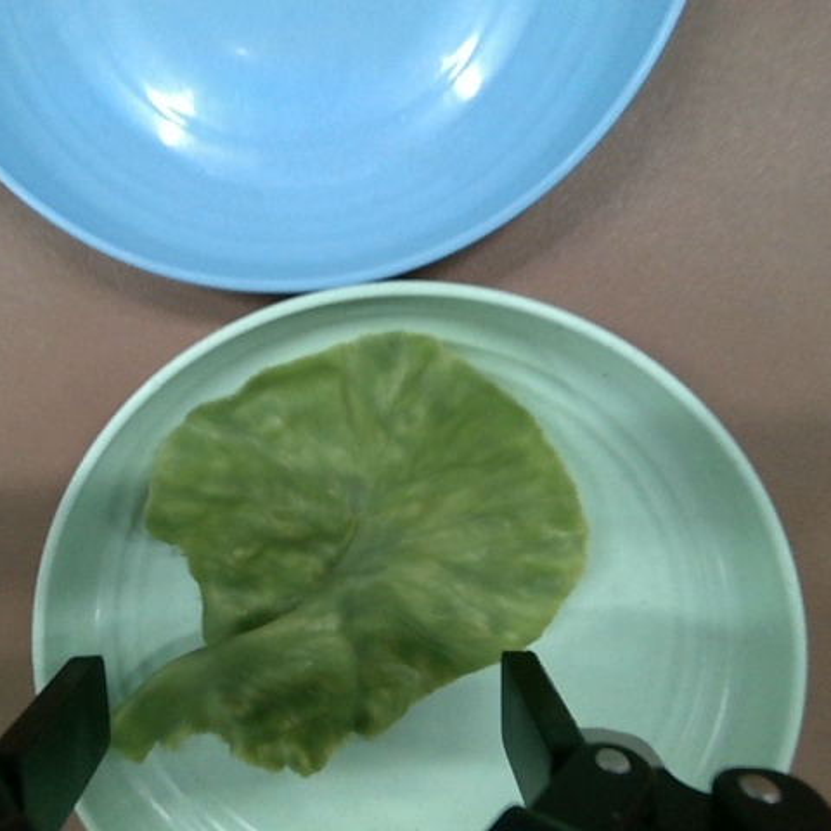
For alignment with the plate at x=267, y=146, the direction of travel is left.
The lateral shift required before the jaws line up with the leaf at x=374, y=520 is 18 millimetres to the right.
The tool-frame vertical offset from the gripper line to the plate at x=267, y=146 comes out to 130 millimetres up.
From the hand camera's perspective, the leaf at x=374, y=520 is offset from the gripper centerline by 30 millimetres up.
Looking down the gripper's axis, the fingertips are behind the plate at x=267, y=146 by 32 millimetres.
